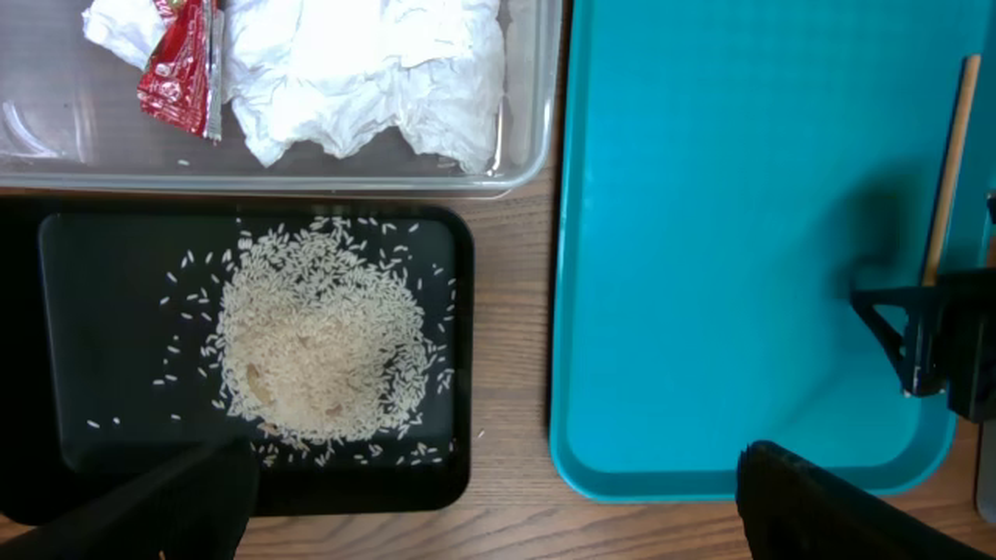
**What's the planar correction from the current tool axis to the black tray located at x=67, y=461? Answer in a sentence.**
The gripper should go 27.6 cm left and 17.2 cm down.

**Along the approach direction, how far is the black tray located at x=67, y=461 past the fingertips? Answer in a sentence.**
That'd be 16.5 cm.

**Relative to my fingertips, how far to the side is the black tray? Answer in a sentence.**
It comes to 27.6 cm left.

